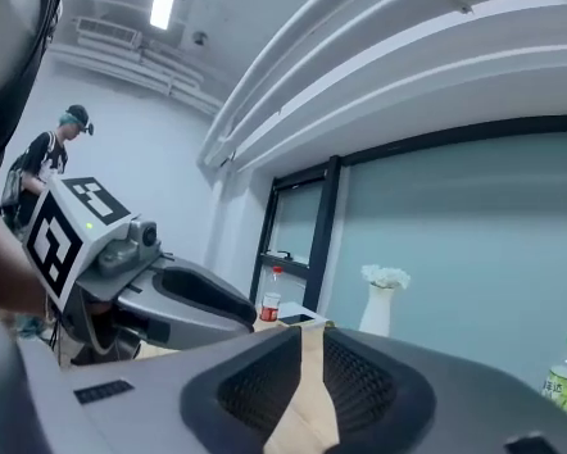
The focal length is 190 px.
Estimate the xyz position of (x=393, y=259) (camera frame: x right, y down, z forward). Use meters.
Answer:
(0.619, 0.187, 0.967)

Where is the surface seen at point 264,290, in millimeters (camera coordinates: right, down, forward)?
(-206, 665, 1972)

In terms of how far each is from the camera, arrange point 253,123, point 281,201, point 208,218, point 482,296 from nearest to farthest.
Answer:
point 482,296 < point 253,123 < point 281,201 < point 208,218

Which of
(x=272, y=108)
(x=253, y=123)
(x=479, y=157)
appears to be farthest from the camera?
(x=253, y=123)

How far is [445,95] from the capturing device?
0.571 metres

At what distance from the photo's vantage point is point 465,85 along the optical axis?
47.1 cm

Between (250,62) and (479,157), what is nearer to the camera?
(479,157)

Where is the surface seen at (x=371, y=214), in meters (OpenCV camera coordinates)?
(0.566, -0.082, 1.155)

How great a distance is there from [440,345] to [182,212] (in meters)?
2.874

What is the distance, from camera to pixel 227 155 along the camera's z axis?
225.1cm

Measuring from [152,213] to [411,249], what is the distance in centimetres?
274.0

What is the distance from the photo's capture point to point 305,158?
5.218ft

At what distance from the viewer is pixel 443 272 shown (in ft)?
2.379

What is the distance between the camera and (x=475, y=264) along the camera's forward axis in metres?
0.604

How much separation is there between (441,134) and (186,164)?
110.15 inches

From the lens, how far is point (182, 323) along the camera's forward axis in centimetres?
10.1

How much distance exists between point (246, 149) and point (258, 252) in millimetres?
1162

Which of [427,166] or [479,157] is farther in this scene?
[427,166]

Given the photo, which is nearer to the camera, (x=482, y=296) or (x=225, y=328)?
(x=225, y=328)

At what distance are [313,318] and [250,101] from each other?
262.0 centimetres

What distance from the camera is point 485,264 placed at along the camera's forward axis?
0.564 metres

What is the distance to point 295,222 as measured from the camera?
5.952 ft

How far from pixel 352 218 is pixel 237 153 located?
68.04 inches
